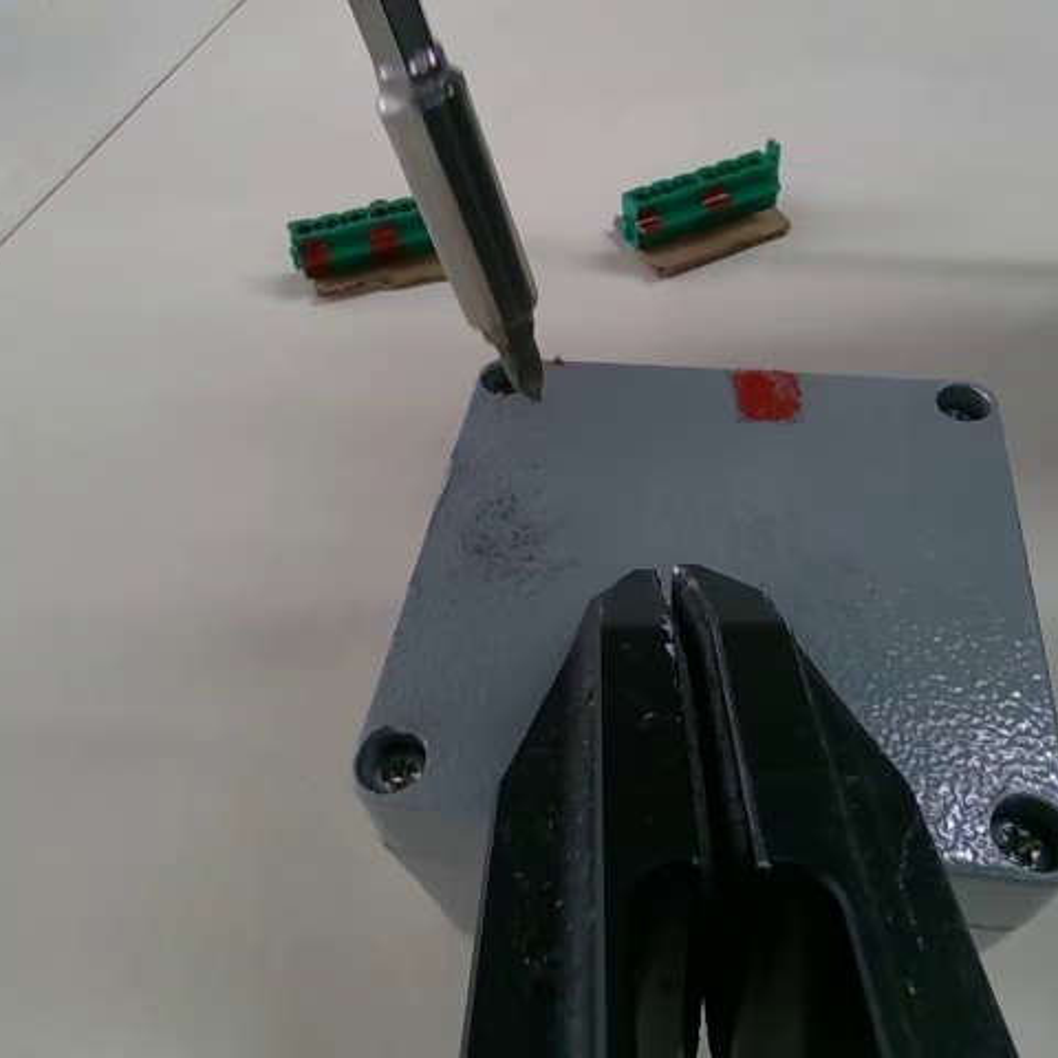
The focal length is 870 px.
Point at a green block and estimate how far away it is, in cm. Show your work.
Location: (686, 203)
Edges: (618, 228), (777, 170)
Size in the image = sqrt((777 - 618)^2 + (228 - 170)^2) = 169 px
Actual size: about 4.8 cm
Distance from the camera = focal length * actual size / size in the image = 870 * 4.8 / 169 = 24.7 cm
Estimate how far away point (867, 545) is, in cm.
11.0
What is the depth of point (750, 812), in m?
0.062
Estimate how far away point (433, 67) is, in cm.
9.2
